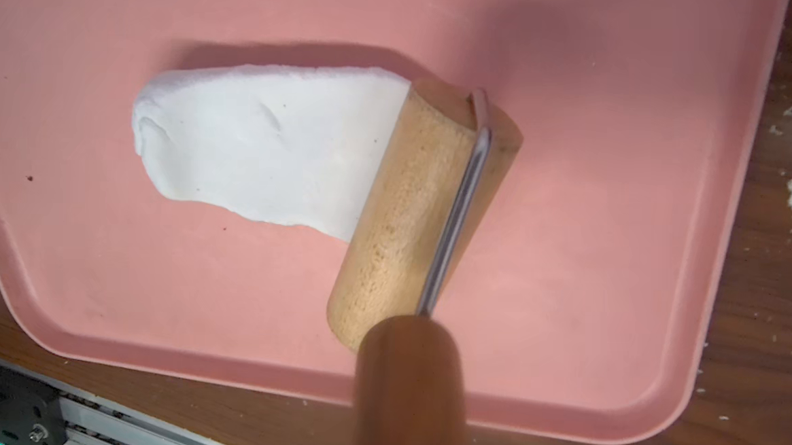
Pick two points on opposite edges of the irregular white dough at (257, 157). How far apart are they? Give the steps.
Real span ≈ 6.8 cm
Opposite edges: (244, 217), (278, 66)
Span in the image = √((278 - 244)² + (217 - 66)²) = 155 px
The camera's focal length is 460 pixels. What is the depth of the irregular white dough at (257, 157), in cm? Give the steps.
Distance = focal length · real span / span in the image = 460 · 6.8 / 155 = 20.2 cm
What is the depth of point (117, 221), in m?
0.25
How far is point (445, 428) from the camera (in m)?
0.09
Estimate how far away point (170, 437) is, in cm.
31.8
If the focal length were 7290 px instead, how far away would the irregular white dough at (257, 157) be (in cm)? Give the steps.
Distance = focal length · real span / span in the image = 7290 · 6.8 / 155 = 319.8 cm
